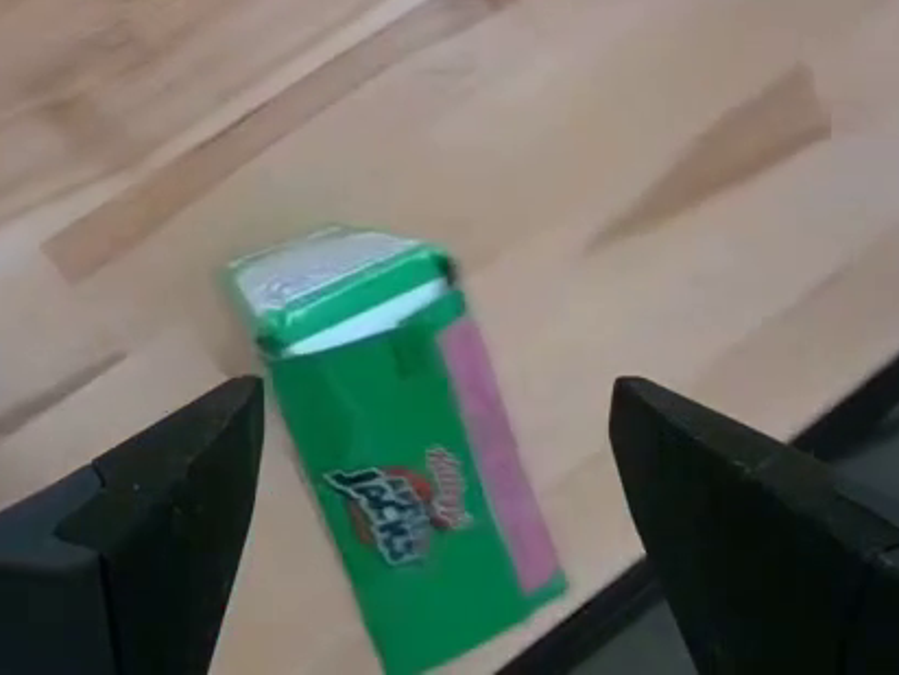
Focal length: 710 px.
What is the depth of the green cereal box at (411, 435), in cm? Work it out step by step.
Real size ≈ 4.0 cm
Edges: (305, 475), (503, 401)
Size in pixels = √((503 − 305)² + (475 − 401)²) = 211 px
Distance = focal length × real size / size in pixels = 710 × 4.0 / 211 = 13.5 cm
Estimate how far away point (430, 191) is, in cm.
25.6
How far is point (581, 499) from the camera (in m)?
0.296
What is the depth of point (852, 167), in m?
0.303
